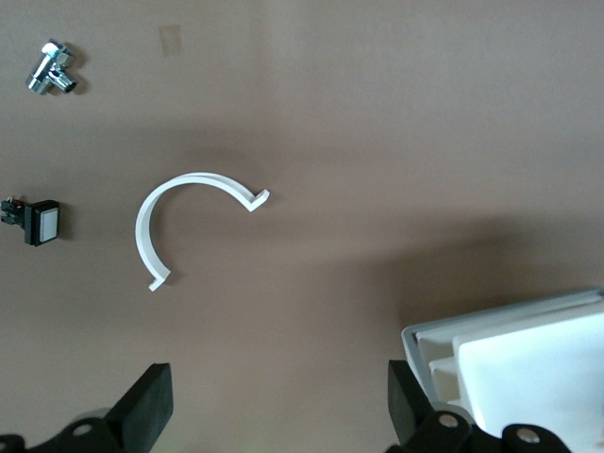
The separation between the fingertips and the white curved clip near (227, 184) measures 0.299 m.
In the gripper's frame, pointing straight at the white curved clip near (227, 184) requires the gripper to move up.
